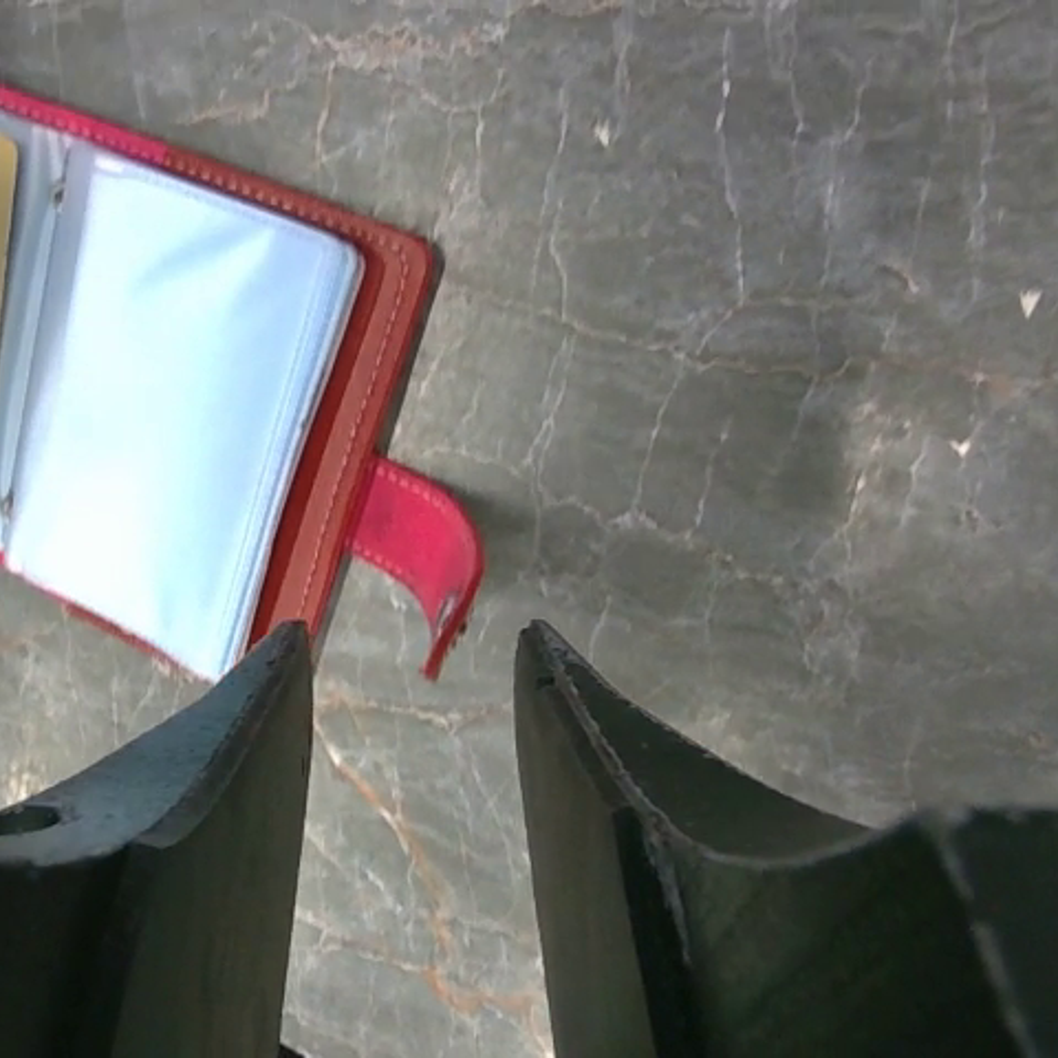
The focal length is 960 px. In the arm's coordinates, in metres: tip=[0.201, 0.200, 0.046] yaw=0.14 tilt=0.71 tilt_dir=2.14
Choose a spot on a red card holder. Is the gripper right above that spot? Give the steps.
Red card holder: pixel (366, 508)
Going straight down, the gripper lands at: (479, 573)
Error right in the picture ≈ -0.025 m
Error up in the picture ≈ 0.011 m
Picture right, in the arm's axes = (cos(yaw), sin(yaw)) = (cos(0.14), sin(0.14)) = (0.990, 0.140)
Picture up, in the arm's axes = (-sin(yaw), cos(yaw)) = (-0.140, 0.990)
Move = error right × picture right + error up × picture up = -0.025 × (0.990, 0.140) + 0.011 × (-0.140, 0.990) = (-0.026, 0.007) m
Target = tip + move = (0.201, 0.200) + (-0.026, 0.007) = (0.175, 0.207) m
Length of the move = √((-0.026)² + 0.007²) = 0.027 m
Lined up (within 0.02 m)? 0.027 ≥ 0.02, so no
